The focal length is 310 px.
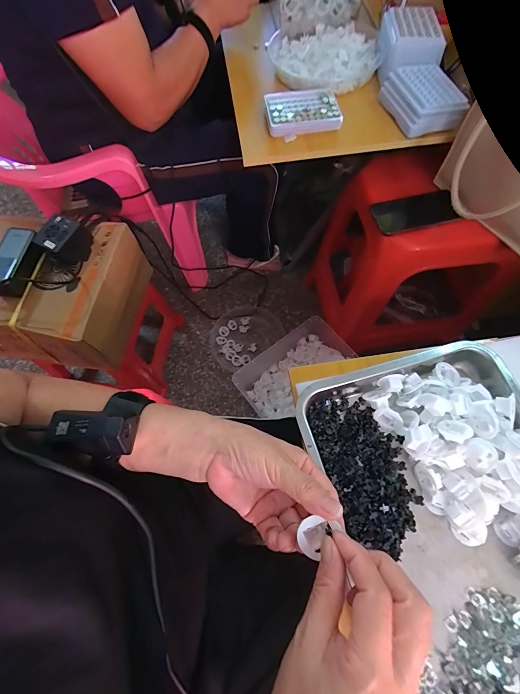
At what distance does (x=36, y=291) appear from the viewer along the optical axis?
64.5 cm

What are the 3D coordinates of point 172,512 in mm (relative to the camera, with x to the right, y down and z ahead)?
(-104, 196, 372)

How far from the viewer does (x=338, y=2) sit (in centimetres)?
71.2

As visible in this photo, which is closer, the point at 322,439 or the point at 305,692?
the point at 305,692

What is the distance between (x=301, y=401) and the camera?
37.3cm

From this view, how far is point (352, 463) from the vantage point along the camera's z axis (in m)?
0.364

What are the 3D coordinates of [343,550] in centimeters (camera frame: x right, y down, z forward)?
(5.7, 13.7, 21.2)

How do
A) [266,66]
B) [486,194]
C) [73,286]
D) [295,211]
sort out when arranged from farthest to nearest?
[295,211] → [266,66] → [73,286] → [486,194]

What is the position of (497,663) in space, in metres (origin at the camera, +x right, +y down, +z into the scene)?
(0.224, 0.298, 0.298)

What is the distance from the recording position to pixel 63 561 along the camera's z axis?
0.198 metres

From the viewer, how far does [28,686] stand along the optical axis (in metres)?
0.165

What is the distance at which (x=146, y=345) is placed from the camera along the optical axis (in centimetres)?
110.2

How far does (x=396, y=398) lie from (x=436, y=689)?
0.906 ft

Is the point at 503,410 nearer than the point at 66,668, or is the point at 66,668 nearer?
the point at 66,668

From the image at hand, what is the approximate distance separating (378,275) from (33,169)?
0.863m

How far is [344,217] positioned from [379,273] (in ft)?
0.717

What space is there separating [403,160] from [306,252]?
1.505 feet

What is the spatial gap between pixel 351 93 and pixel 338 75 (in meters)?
0.050

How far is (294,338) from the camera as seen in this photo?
0.910 m

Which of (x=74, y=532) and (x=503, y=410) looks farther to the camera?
(x=503, y=410)

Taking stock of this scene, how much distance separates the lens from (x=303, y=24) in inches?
29.36

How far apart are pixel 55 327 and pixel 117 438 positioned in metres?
0.448

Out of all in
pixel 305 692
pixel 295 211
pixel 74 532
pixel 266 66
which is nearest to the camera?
pixel 305 692
